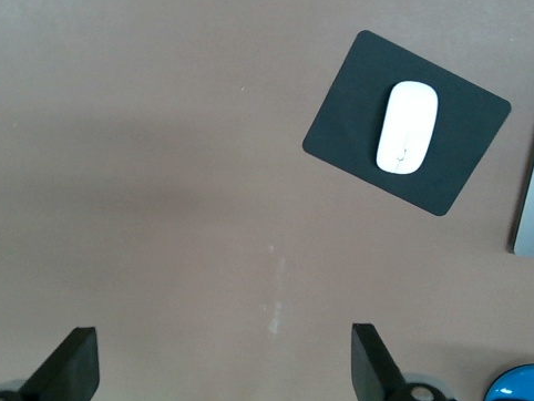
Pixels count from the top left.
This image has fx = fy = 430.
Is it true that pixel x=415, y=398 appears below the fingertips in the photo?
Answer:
yes
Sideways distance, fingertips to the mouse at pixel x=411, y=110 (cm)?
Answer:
right: 19.9
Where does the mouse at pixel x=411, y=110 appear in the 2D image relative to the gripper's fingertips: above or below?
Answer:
above
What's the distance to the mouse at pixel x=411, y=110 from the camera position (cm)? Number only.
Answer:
51.3
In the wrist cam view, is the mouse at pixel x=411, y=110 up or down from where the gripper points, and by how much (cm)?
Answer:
up: 10.4
